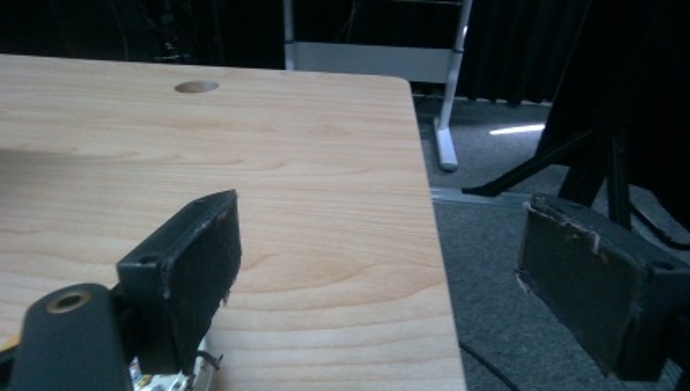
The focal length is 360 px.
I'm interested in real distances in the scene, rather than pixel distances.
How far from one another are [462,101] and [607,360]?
2.269m

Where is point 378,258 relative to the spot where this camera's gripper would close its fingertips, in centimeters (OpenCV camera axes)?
(0.9, 2.7, 7.8)

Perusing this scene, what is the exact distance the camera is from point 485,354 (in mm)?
797

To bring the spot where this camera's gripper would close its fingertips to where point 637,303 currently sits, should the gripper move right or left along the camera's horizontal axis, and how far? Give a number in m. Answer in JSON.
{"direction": "right", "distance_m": 0.043}

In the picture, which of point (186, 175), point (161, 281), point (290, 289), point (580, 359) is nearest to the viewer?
point (161, 281)

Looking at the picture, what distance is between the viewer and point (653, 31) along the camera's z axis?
781 millimetres

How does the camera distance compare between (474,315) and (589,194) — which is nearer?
(474,315)

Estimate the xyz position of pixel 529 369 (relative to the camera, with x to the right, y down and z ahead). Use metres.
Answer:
(0.408, 0.383, 0.773)

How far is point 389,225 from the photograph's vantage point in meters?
0.213

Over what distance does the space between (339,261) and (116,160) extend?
197 millimetres

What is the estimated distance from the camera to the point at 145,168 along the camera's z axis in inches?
10.12

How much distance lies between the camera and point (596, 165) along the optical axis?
108.4 cm

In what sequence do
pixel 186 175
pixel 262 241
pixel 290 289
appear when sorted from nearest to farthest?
pixel 290 289 → pixel 262 241 → pixel 186 175

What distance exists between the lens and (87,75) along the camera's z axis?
431 millimetres

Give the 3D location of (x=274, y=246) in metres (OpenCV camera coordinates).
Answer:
(-0.039, 0.028, 0.195)

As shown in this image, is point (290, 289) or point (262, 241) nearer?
point (290, 289)

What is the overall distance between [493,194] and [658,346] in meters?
1.320

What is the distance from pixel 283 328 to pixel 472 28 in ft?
7.041

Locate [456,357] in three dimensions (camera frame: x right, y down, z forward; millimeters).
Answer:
(46, 67, 145)

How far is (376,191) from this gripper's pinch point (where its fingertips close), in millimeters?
131

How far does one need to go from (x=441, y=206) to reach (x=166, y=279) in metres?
1.257

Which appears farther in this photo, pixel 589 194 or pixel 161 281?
pixel 589 194

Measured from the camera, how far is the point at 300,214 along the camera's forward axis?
0.219 meters

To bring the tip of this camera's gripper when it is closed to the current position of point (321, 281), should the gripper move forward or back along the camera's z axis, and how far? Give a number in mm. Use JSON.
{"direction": "forward", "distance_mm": 63}

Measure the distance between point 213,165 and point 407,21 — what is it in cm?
169.1

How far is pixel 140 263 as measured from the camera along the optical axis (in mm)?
63

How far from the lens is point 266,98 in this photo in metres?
0.383
